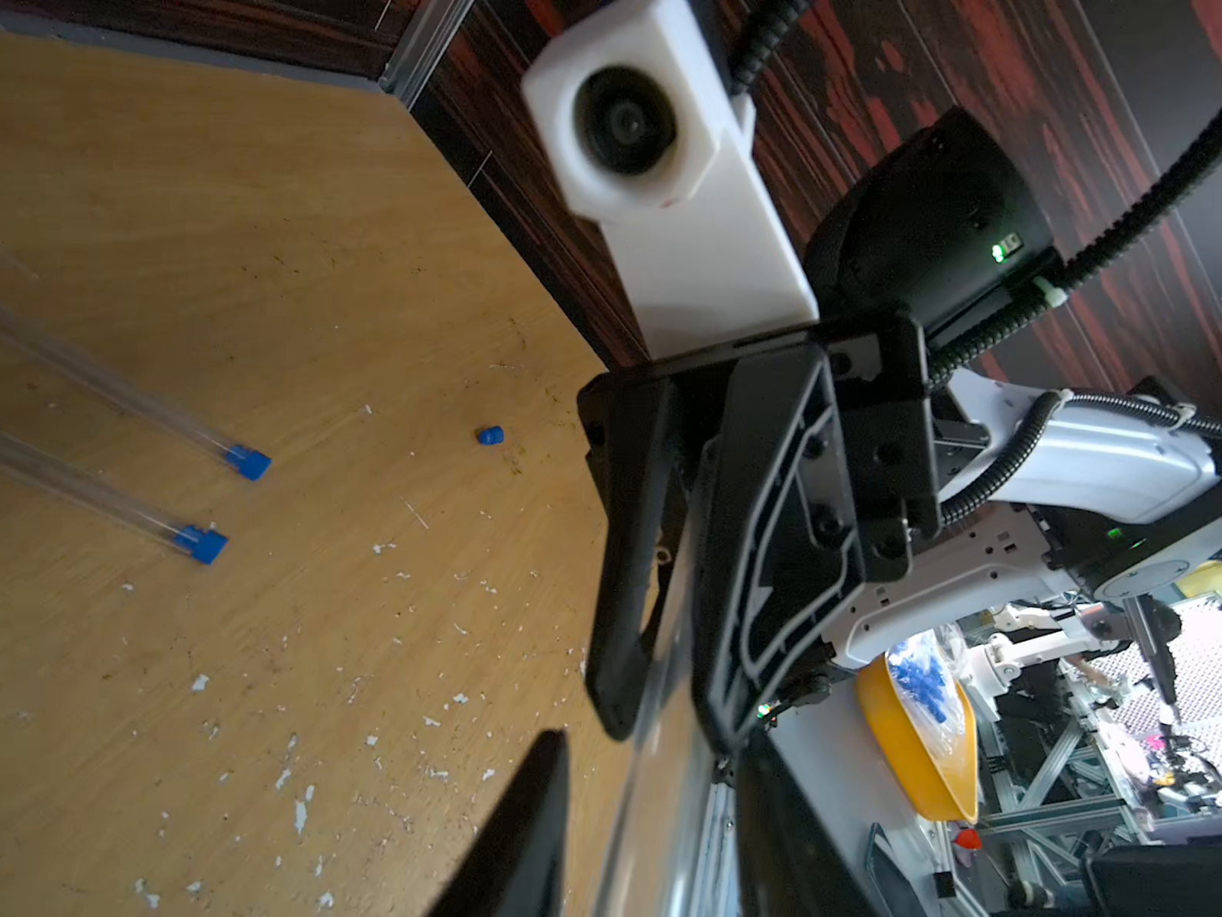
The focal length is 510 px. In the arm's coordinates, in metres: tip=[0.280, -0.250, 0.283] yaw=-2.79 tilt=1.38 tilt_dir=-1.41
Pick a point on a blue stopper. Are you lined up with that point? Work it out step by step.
Blue stopper: pixel (202, 544)
Where the gripper would land if lowered vertically: (644, 755)
Offset right in the picture: about -0.090 m
Offset up in the picture: about 0.146 m
Picture right, in the arm's axes = (cos(yaw), sin(yaw)) = (cos(-2.79), sin(-2.79)) = (-0.939, -0.344)
Picture up, in the arm's axes = (-sin(yaw), cos(yaw)) = (0.344, -0.939)
Move = offset right * picture right + offset up * picture up = -0.090 * (-0.939, -0.344) + 0.146 * (0.344, -0.939) = (0.135, -0.106) m
New position = tip + move = (0.280, -0.250) + (0.135, -0.106) = (0.415, -0.356) m
Length of the move = sqrt(0.135^2 + (-0.106)^2) = 0.172 m
Lined up (within 0.02 m)? 0.172 >= 0.02, so no
